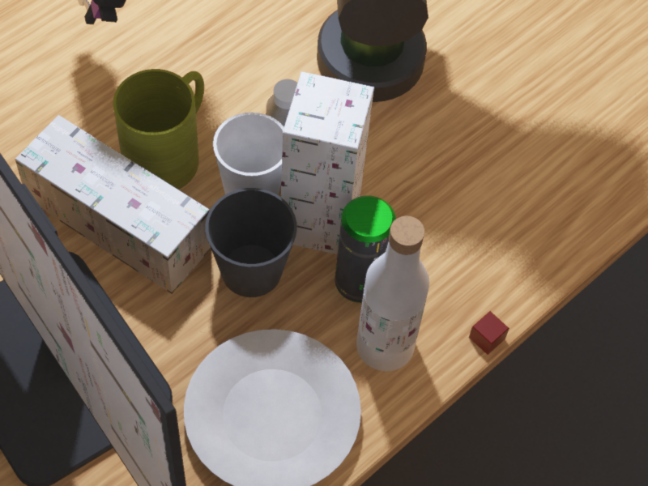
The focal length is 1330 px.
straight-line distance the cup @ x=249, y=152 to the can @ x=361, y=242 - 0.21 m
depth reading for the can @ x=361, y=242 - 1.28 m
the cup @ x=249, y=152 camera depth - 1.42 m
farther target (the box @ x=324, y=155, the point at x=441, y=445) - The point at x=441, y=445
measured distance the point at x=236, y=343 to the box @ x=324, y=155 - 0.22 m
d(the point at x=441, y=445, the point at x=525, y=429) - 0.14 m
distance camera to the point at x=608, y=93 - 1.54 m
